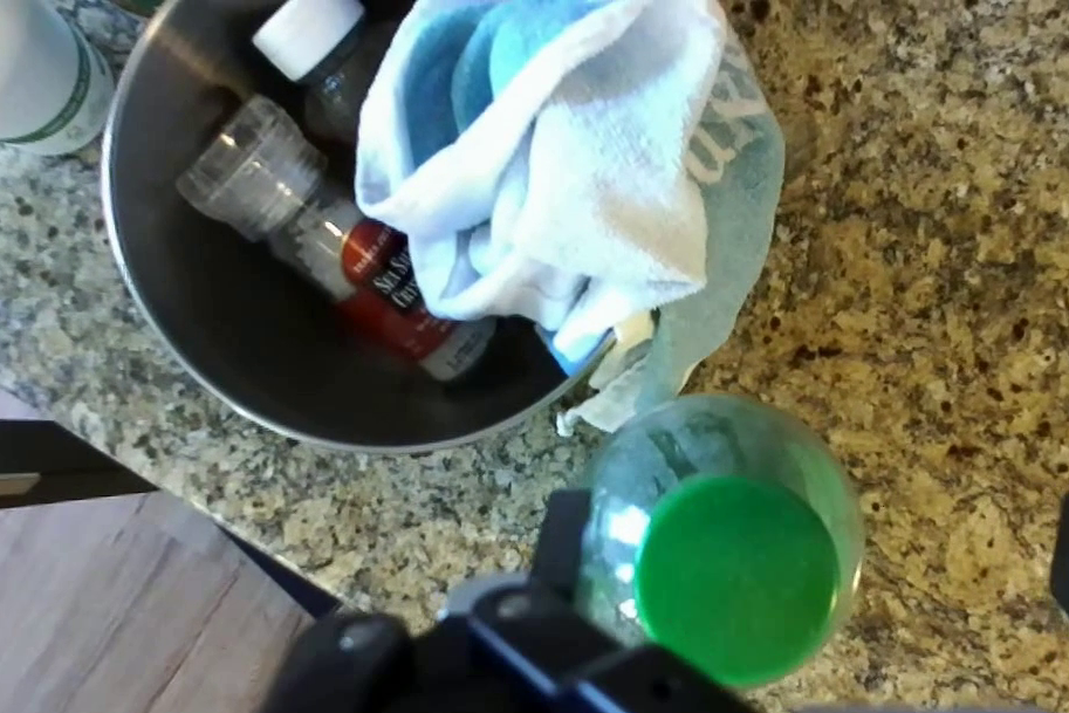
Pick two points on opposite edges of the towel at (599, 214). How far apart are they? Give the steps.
True size ≈ 14.6 cm
Endpoints: (365, 214), (773, 214)
Size in pixels = 773 - 365 = 408 px
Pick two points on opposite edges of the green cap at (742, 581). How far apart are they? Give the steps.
True size ≈ 3.9 cm
Endpoints: (639, 548), (832, 610)
Size in pixels = sqrt((832 - 639)^2 + (610 - 548)^2) = 203 px
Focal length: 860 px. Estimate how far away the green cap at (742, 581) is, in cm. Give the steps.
Depth = focal length * true size / size in pixels = 860 * 3.9 / 203 = 16.5 cm
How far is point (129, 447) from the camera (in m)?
0.420
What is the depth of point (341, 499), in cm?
42.1
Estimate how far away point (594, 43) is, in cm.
25.0
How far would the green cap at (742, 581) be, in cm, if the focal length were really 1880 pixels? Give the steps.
Depth = focal length * true size / size in pixels = 1880 * 3.9 / 203 = 36.1 cm
